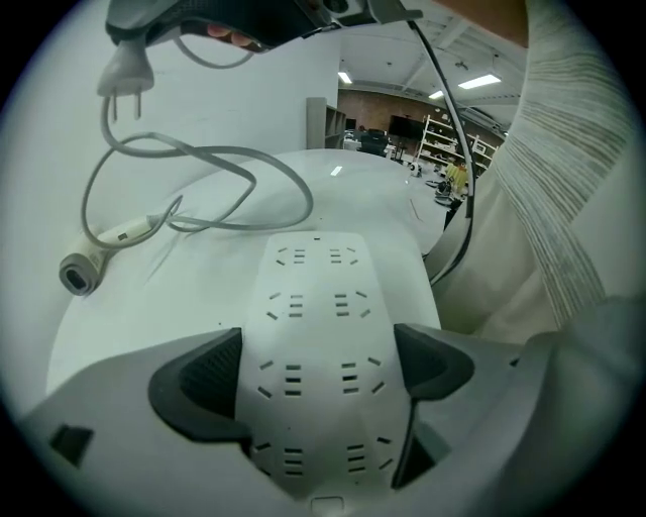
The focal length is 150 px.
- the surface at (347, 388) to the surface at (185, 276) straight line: 17.8 cm.
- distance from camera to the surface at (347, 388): 6.2 cm.
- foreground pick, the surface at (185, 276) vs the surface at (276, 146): The surface at (185, 276).
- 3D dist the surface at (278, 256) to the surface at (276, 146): 77.5 cm.
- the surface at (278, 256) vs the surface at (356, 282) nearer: The surface at (356, 282).
